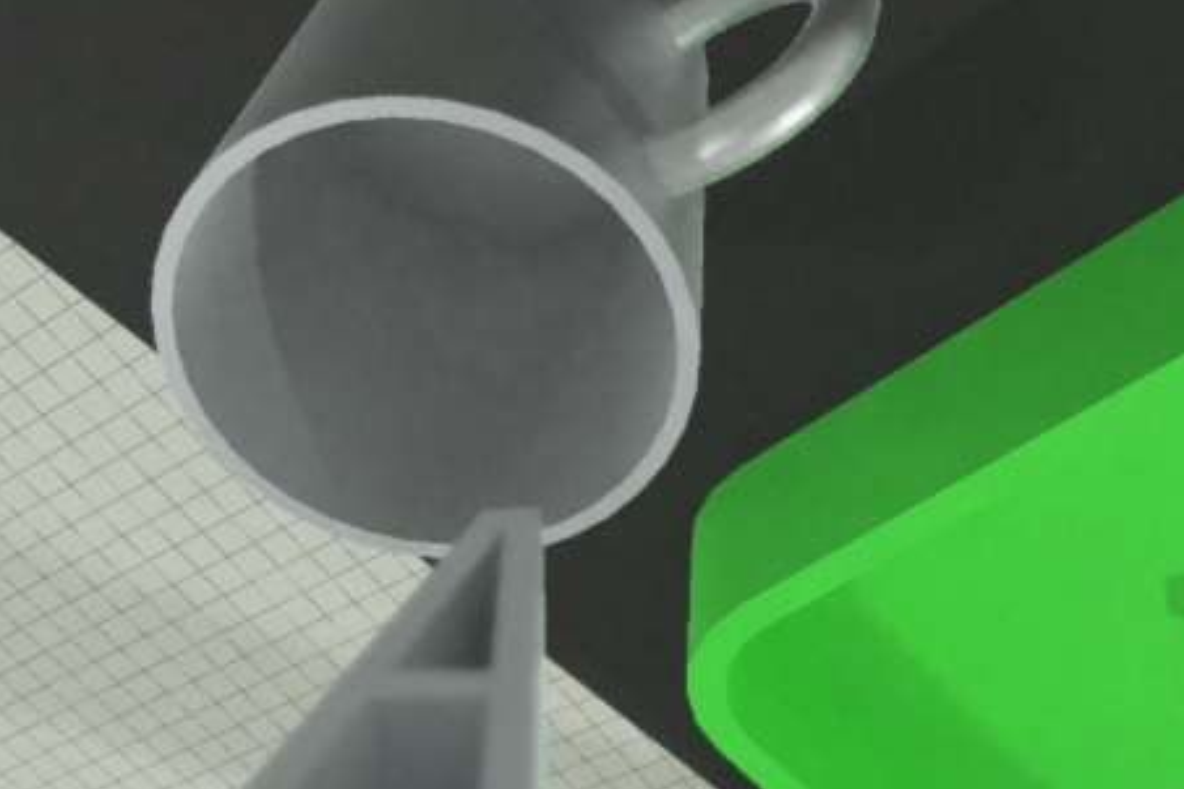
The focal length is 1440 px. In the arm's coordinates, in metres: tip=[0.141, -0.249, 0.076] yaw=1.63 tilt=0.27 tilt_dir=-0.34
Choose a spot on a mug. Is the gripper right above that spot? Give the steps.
Mug: at (463, 254)
Where the gripper would land: (819, 61)
Offset right in the image ~ -0.065 m
Offset up in the image ~ -0.074 m
Image right, in the arm's axes = (cos(yaw), sin(yaw)) = (cos(1.63), sin(1.63)) = (-0.059, 0.998)
Image up, in the arm's axes = (-sin(yaw), cos(yaw)) = (-0.998, -0.059)
Move = offset right * image right + offset up * image up = -0.065 * (-0.059, 0.998) + (-0.074) * (-0.998, -0.059) = (0.078, -0.061) m
Goal = tip + move = (0.141, -0.249) + (0.078, -0.061) = (0.219, -0.310) m
Length of the move = sqrt(0.078**2 + (-0.061)**2) = 0.099 m
Lined up (within 0.02 m)? 0.099 >= 0.02, so no
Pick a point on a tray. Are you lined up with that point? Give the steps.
Tray: at (1106, 560)
Where the gripper would land: (819, 61)
Offset right in the image ~ 0.082 m
Offset up in the image ~ -0.153 m
Image right, in the arm's axes = (cos(yaw), sin(yaw)) = (cos(1.63), sin(1.63)) = (-0.059, 0.998)
Image up, in the arm's axes = (-sin(yaw), cos(yaw)) = (-0.998, -0.059)
Move = offset right * image right + offset up * image up = 0.082 * (-0.059, 0.998) + (-0.153) * (-0.998, -0.059) = (0.148, 0.091) m
Goal = tip + move = (0.141, -0.249) + (0.148, 0.091) = (0.289, -0.158) m
Length of the move = sqrt(0.148**2 + 0.091**2) = 0.174 m
Lined up (within 0.02 m)? 0.174 >= 0.02, so no
